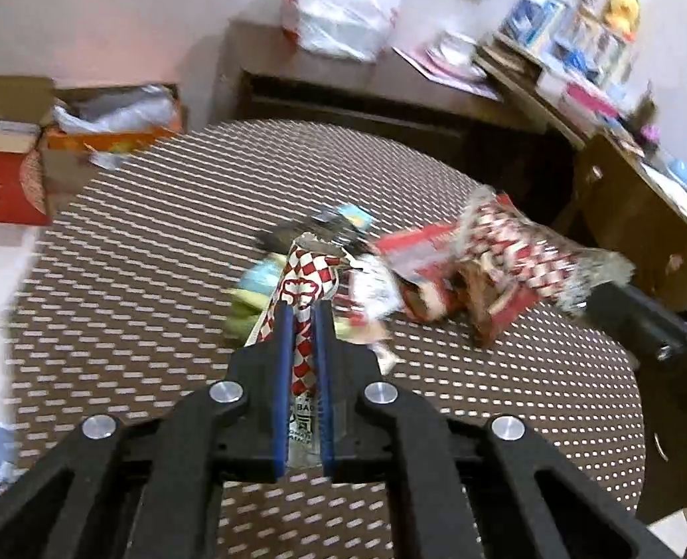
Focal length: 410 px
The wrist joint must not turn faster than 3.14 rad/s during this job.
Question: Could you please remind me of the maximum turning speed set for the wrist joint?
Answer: The wrist joint may turn at no more than 3.14 rad/s.

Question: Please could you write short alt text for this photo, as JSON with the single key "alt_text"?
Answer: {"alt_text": "A black gripper reaches toward a red-and-white checked wrapper among other wrappers on a round brown table."}

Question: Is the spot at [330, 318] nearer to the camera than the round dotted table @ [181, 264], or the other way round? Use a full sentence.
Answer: Between the spot at [330, 318] and the round dotted table @ [181, 264], the nearer to the camera turns out to be the spot at [330, 318].

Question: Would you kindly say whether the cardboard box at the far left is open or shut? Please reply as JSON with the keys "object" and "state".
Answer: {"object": "cardboard box", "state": "open"}

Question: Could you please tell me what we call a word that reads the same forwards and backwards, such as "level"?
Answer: A word that reads the same in both directions is called a palindrome.

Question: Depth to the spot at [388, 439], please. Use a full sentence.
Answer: The estimated depth of the spot at [388, 439] from the camera is 74 mm.

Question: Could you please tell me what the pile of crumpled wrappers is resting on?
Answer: On the round patterned table

